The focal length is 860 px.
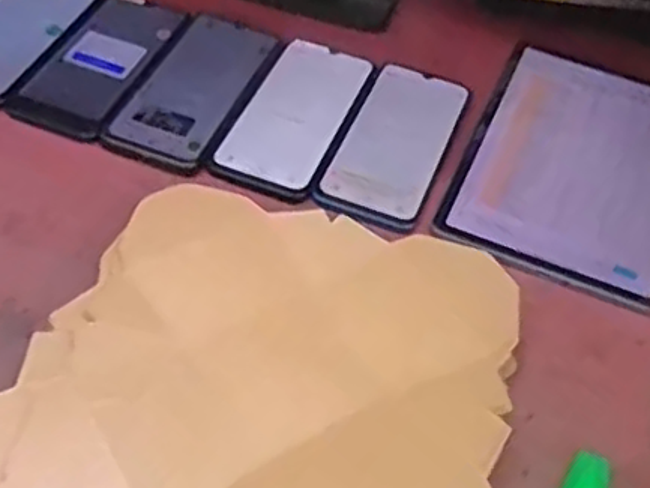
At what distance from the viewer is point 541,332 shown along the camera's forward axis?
21.55 inches

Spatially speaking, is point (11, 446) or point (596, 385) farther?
point (596, 385)

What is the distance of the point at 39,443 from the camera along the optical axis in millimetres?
438

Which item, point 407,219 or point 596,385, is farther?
point 407,219

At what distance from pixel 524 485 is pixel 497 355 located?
0.08 meters

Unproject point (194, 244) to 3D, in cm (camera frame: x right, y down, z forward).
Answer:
(-8.0, 0.1, 53.2)

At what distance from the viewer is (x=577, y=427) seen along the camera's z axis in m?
0.51

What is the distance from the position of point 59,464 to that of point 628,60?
0.64 metres

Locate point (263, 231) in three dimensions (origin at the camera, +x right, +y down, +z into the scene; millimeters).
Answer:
(-38, -7, 544)

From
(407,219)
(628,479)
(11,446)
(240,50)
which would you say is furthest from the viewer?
(240,50)

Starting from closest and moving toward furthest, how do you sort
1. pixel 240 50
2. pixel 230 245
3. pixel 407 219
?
pixel 230 245
pixel 407 219
pixel 240 50

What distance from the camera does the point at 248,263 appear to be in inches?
20.80

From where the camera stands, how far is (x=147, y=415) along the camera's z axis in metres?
0.46

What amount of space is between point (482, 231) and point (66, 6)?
0.39 metres

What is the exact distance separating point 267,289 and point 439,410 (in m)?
0.13

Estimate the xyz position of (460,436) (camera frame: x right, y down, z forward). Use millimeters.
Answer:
(74, 105, 463)

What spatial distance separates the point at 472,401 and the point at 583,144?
27.4cm

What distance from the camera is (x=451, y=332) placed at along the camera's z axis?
512 millimetres

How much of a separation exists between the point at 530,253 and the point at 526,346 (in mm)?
80

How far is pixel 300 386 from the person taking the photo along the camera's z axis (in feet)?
1.56

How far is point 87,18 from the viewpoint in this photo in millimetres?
710

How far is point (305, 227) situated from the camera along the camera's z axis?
0.55 m

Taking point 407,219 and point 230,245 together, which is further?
point 407,219
